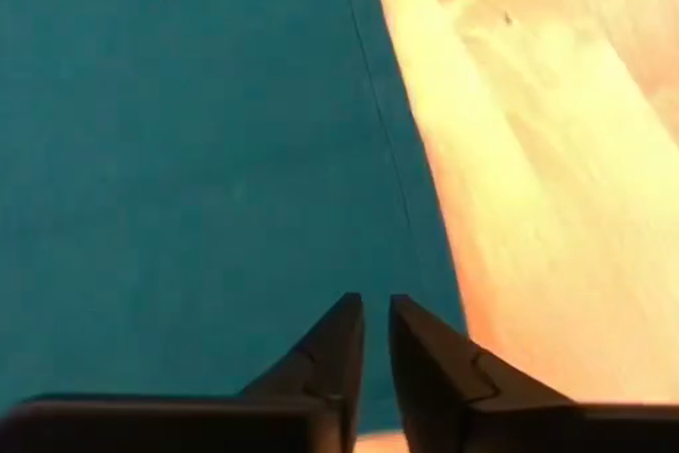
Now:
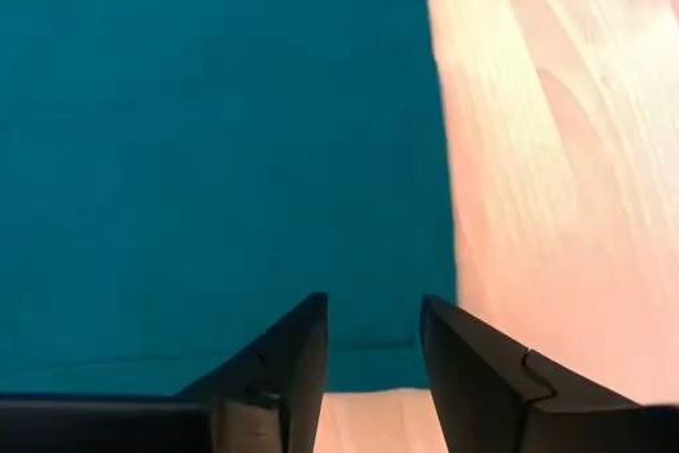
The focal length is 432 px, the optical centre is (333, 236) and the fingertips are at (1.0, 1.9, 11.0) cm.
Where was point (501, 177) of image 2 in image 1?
[492, 222]
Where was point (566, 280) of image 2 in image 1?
[565, 309]
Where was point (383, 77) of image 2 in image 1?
[371, 142]
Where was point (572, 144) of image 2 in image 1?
[550, 184]
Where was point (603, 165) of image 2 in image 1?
[582, 199]
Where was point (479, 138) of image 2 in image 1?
[467, 190]
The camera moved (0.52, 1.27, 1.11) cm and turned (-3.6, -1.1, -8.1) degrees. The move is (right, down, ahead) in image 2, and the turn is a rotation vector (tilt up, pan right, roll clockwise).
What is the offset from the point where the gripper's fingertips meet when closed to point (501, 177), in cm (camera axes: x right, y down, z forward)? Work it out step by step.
Same point in image 1: (492, 222)
Lens distortion: small
Corrected for the turn = (492, 222) rotated by (3.6, 1.1, 8.1) degrees = (504, 218)
Disparity in y = 218 - 177 = 41 px
Pixels from centre = 218 - 236 = -18 px
Depth = (focal length × move down - pixels from centre × move ahead) / disparity = (432 × 1.27 - (-18) × 1.11) / 41 = (548.64 - (-19.98)) / 41 = 568.62 / 41 = 13.9 cm
Right of the camera = (x - centre x) × depth / focal length = (501 - 333) × 13.9 / 432 = 5.4 cm
Down from the camera = (y - centre y) × depth / focal length = (177 - 236) × 13.9 / 432 = -1.9 cm
From the fingertips = (right, down, depth) - fingertips = (5.4, -1.9, 13.9) - (1.0, 1.9, 11.0) = (4.4, -3.8, 2.9) cm
Between the fingers? no
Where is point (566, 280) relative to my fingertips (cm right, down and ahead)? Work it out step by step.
Same point in image 1: (565, 309)
Lens distortion: small
Corrected for the turn = (565, 309) rotated by (3.6, 1.1, 8.1) degrees = (562, 314)
Disparity in y = 314 - 280 = 34 px
Pixels from centre = 314 - 236 = 78 px
Depth = (focal length × move down - pixels from centre × move ahead) / disparity = (432 × 1.27 - 78 × 1.11) / 34 = (548.64 - 86.58) / 34 = 462.06 / 34 = 13.6 cm
Right of the camera = (x - centre x) × depth / focal length = (566 - 333) × 13.6 / 432 = 7.3 cm
Down from the camera = (y - centre y) × depth / focal length = (280 - 236) × 13.6 / 432 = 1.4 cm
From the fingertips = (right, down, depth) - fingertips = (7.3, 1.4, 13.6) - (1.0, 1.9, 11.0) = (6.3, -0.5, 2.6) cm
Between the fingers? no
